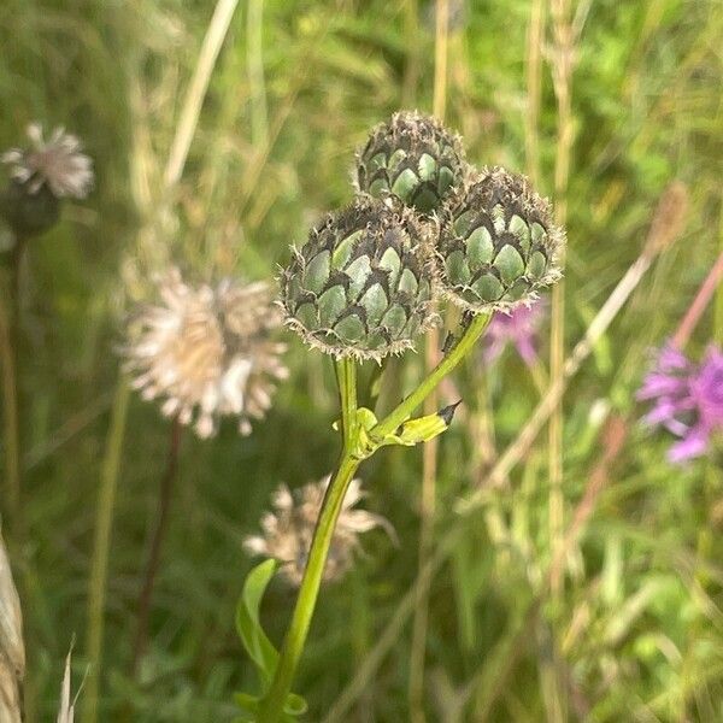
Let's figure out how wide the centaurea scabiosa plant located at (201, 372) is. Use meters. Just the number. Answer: 0.03
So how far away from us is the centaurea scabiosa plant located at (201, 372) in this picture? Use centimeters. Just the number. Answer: 29
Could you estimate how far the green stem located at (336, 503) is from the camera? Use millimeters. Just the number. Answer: 201
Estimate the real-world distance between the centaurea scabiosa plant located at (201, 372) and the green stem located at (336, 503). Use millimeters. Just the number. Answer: 99
